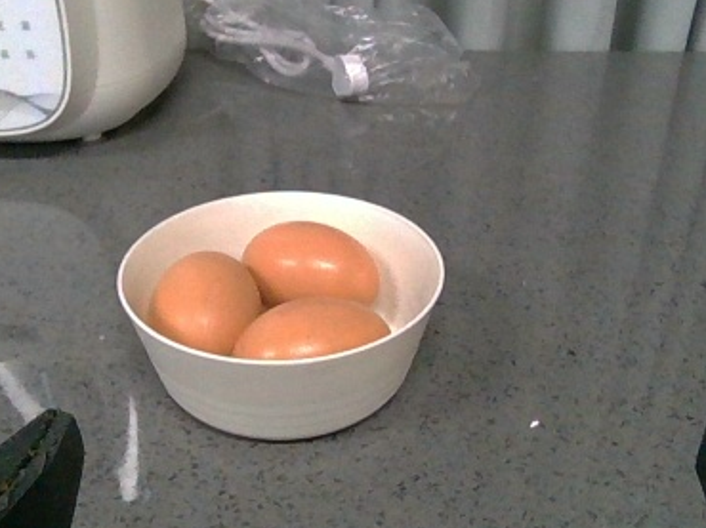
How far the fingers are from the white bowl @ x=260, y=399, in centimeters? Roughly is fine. The white bowl @ x=260, y=399 is located 15 centimeters from the end effector's fingertips.
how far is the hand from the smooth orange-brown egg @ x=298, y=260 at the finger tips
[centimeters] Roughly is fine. The distance from the fingertips to the smooth orange-brown egg @ x=298, y=260 is 20 centimeters.
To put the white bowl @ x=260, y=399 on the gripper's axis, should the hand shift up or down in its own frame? In the gripper frame, the vertical direction toward the white bowl @ x=260, y=399 is down.
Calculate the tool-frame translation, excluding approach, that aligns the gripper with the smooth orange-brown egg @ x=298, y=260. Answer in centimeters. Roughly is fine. In the gripper's frame, pointing the fingers straight at the smooth orange-brown egg @ x=298, y=260 calls for a shift of 1 centimeter to the left and 8 centimeters down.
